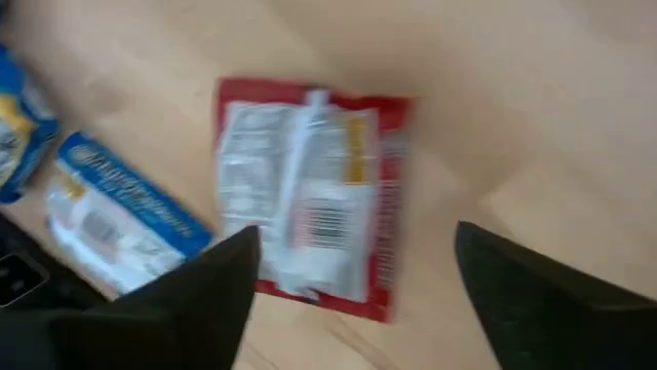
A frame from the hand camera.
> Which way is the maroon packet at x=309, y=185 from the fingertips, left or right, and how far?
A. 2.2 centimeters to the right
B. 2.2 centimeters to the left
B
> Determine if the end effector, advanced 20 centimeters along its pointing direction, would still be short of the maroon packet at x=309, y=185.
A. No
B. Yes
A
